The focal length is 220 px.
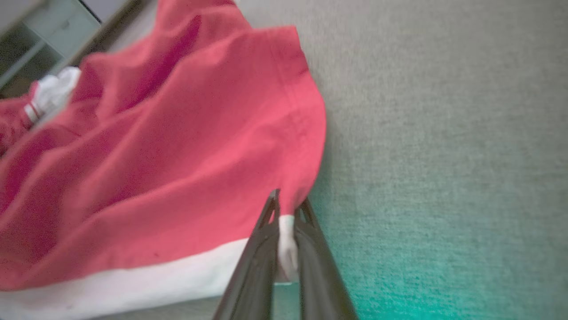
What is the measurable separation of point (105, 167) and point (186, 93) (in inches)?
2.59

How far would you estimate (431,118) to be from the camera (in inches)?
4.18

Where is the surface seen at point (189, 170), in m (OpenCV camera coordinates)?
(-0.058, -0.005, 0.133)

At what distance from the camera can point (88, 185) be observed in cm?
13.1

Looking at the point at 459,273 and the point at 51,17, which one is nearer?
the point at 459,273

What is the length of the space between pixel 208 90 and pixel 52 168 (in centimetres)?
11.0

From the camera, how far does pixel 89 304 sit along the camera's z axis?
0.121 meters

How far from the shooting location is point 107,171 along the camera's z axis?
12.8 cm

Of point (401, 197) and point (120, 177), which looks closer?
point (401, 197)

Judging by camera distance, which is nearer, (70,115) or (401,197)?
(401,197)

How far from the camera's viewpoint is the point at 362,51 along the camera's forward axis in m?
0.141

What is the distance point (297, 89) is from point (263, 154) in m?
0.047

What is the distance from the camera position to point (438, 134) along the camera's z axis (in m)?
0.102

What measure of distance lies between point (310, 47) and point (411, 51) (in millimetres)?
68

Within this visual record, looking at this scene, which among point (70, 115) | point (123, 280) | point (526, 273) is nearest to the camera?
point (526, 273)

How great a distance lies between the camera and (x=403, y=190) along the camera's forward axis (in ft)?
0.320

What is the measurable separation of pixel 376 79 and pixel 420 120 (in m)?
0.037

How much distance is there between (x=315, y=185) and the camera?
11.2cm

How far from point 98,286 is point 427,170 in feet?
0.620

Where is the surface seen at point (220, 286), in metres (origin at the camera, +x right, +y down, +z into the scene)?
(-0.030, 0.050, 0.101)

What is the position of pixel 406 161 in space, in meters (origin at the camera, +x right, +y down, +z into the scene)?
(0.057, -0.008, 0.102)

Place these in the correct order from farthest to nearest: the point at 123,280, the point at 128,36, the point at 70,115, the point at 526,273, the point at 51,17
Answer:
1. the point at 128,36
2. the point at 51,17
3. the point at 70,115
4. the point at 123,280
5. the point at 526,273

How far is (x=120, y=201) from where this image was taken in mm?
133
